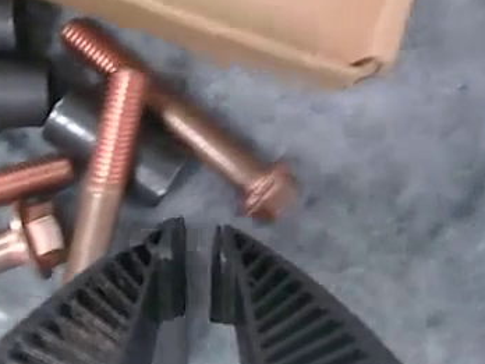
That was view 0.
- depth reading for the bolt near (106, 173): 154 mm.
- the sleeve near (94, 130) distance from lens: 161 mm.
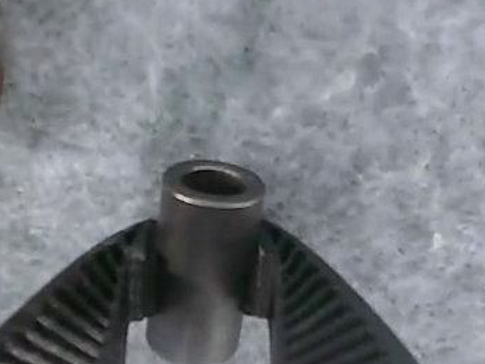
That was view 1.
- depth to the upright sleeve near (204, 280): 113 mm.
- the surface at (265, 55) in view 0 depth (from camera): 153 mm.
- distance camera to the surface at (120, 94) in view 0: 150 mm.
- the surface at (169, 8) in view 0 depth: 141 mm.
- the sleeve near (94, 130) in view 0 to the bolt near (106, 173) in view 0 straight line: 15 mm.
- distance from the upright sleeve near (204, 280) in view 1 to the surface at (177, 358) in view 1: 18 mm.
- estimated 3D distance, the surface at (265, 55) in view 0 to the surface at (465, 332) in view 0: 102 mm.
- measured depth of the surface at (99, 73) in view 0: 174 mm.
